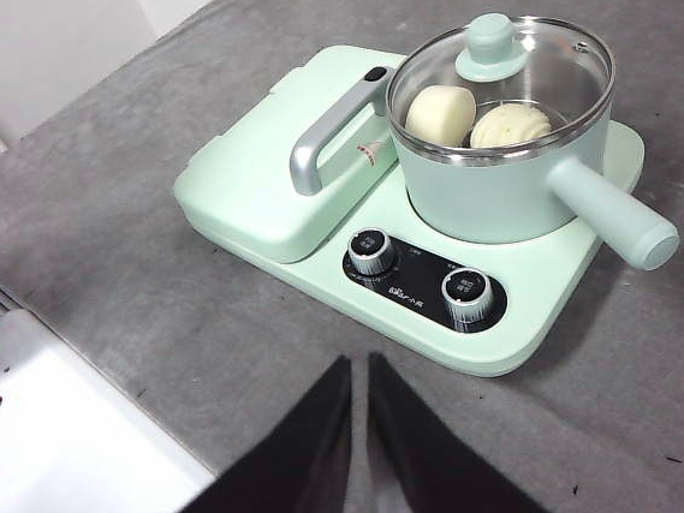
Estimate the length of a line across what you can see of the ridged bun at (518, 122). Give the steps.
True size ≈ 5.4 cm
Endpoints: (471, 130), (548, 118)
Size in the image = √((548 - 471)² + (130 - 118)²) = 78 px
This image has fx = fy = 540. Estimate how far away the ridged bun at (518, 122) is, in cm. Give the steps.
Distance from the camera = focal length · true size / size in the image = 540 · 5.4 / 78 = 37.4 cm
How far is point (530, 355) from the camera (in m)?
0.361
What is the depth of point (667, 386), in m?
0.358
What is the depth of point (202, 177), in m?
0.491
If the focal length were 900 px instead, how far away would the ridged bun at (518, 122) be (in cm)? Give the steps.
Distance from the camera = focal length · true size / size in the image = 900 · 5.4 / 78 = 62.3 cm
